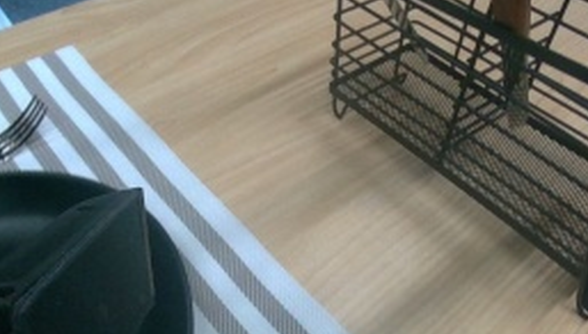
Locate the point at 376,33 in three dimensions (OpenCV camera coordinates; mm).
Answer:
(71, -114, 430)

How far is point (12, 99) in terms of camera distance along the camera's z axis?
373 millimetres

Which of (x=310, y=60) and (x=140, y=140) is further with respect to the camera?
(x=310, y=60)

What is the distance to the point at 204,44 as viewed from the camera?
418 mm

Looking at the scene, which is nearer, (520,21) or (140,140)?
(520,21)

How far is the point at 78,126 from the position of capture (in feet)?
1.154

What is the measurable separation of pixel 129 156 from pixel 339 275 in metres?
0.161

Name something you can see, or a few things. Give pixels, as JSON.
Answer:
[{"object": "basket", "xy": [522, 104]}]

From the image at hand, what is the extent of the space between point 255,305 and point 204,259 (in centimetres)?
4.1

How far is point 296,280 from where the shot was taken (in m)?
0.266

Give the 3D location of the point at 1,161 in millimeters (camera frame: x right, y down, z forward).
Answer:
(-188, -3, 329)

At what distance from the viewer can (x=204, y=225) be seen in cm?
29.2

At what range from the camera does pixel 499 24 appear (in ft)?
0.664

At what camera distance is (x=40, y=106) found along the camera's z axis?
0.343m

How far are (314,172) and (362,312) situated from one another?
101mm

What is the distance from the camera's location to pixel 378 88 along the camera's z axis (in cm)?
35.3

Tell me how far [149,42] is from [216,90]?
0.088 m

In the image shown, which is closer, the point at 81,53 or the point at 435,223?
the point at 435,223
